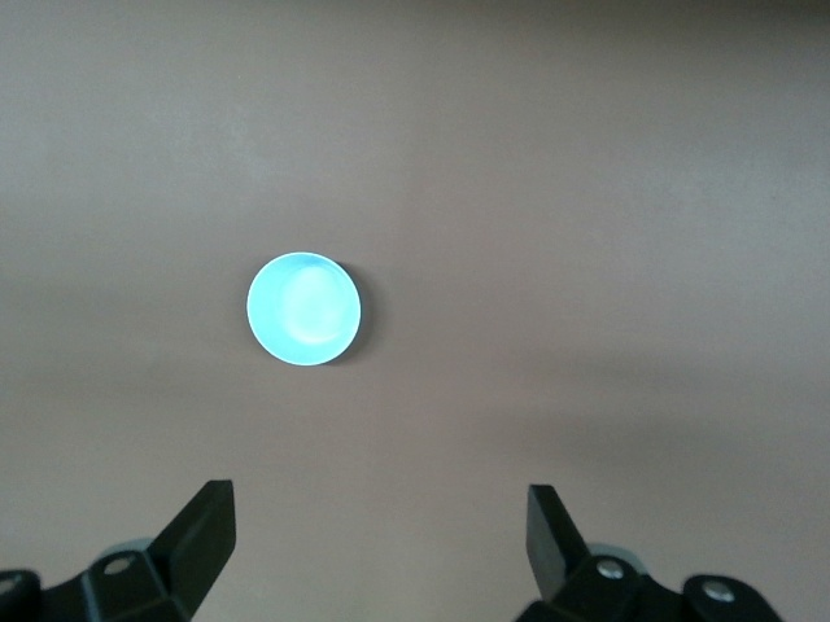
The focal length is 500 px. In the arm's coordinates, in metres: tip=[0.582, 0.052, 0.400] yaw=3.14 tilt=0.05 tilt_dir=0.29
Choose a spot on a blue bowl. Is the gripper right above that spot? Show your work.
Blue bowl: at (304, 301)
Spot straight below the gripper: (424, 318)
Offset right in the picture ≈ -0.132 m
Offset up in the picture ≈ 0.022 m
Picture right, in the arm's axes = (cos(yaw), sin(yaw)) = (cos(3.14), sin(3.14)) = (-1.000, 0.002)
Picture up, in the arm's axes = (-sin(yaw), cos(yaw)) = (-0.002, -1.000)
Move = offset right * picture right + offset up * picture up = -0.132 * (-1.000, 0.002) + 0.022 * (-0.002, -1.000) = (0.132, -0.022) m
Goal = tip + move = (0.582, 0.052) + (0.132, -0.022) = (0.714, 0.030) m
Length of the move = sqrt(0.132^2 + (-0.022)^2) = 0.134 m
Lined up (within 0.02 m)? 0.134 >= 0.02, so no
